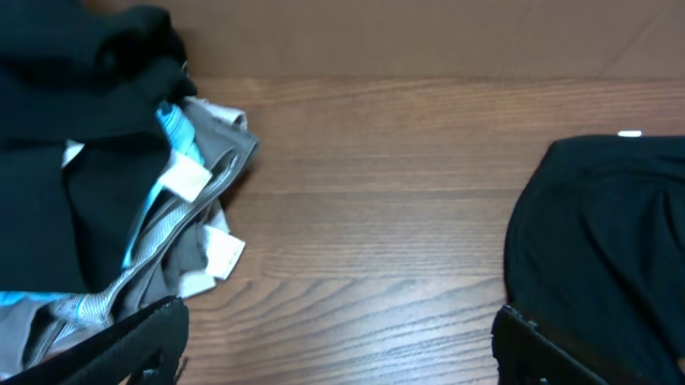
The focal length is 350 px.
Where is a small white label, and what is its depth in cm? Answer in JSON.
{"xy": [186, 176], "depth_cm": 25.5}
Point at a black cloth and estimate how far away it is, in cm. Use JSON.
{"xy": [91, 73], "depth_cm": 20.6}
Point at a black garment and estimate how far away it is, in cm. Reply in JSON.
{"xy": [595, 247], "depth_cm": 33.3}
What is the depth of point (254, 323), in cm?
29.5
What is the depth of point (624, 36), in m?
0.388
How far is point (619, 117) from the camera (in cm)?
42.0
